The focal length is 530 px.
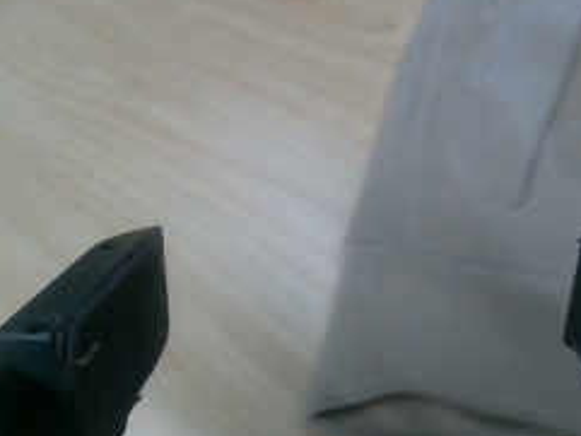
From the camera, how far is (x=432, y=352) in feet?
0.499

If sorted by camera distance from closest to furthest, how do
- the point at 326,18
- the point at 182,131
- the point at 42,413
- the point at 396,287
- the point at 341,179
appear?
the point at 42,413 → the point at 396,287 → the point at 341,179 → the point at 182,131 → the point at 326,18

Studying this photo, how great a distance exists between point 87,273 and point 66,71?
201 mm

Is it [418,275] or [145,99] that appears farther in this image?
[145,99]

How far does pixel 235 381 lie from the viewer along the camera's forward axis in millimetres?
157

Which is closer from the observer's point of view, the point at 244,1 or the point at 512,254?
the point at 512,254

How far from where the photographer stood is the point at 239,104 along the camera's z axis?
221mm

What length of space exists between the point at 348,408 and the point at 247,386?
0.101 ft

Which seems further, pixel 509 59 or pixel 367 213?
pixel 509 59

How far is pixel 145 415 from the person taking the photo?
0.155 metres

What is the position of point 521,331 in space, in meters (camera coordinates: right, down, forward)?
(0.069, 0.034, 0.152)

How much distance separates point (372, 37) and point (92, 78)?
5.02 inches

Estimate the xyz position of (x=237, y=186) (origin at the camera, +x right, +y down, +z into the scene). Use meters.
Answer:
(-0.019, -0.012, 0.198)

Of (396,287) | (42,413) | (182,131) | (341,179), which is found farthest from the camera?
(182,131)

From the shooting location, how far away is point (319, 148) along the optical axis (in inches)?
7.95

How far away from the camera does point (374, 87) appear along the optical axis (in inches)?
8.48

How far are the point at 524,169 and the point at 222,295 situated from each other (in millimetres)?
114

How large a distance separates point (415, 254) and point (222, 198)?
7.3 cm

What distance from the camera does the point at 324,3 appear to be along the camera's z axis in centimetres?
25.0

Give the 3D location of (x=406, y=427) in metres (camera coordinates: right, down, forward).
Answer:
(0.032, 0.058, 0.141)

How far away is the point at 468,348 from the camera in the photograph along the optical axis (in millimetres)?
151

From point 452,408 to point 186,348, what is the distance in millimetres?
82

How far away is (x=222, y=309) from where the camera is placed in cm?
17.1
